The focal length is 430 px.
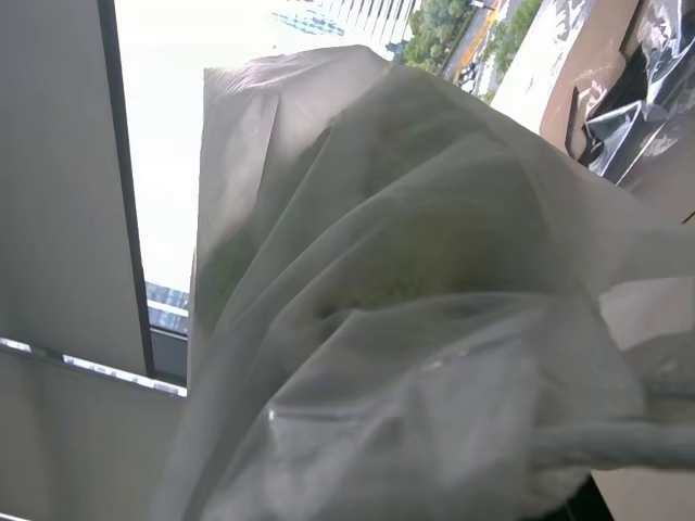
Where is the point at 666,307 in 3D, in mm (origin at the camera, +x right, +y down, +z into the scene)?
(114, 17, 149)

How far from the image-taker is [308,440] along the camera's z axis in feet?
0.201

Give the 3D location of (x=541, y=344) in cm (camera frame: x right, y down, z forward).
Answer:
(3.1, 1.3, 6.6)

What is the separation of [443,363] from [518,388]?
0.037 ft

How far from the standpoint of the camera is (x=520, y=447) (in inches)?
2.31

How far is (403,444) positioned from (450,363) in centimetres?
1.4

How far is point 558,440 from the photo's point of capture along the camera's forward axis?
0.194 feet

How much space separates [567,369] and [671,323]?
11.4 cm

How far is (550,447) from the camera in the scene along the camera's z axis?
0.059 metres

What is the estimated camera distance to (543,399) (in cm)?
6.2

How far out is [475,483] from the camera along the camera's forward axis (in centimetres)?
5.7

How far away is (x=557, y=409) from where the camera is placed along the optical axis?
0.202 ft

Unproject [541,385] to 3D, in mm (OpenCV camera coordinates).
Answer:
(30, 19, 63)

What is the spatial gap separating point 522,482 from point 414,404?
0.056ft

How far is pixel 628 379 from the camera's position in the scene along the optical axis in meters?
0.065

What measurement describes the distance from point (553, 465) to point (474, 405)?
0.041ft

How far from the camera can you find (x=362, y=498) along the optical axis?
0.184 feet
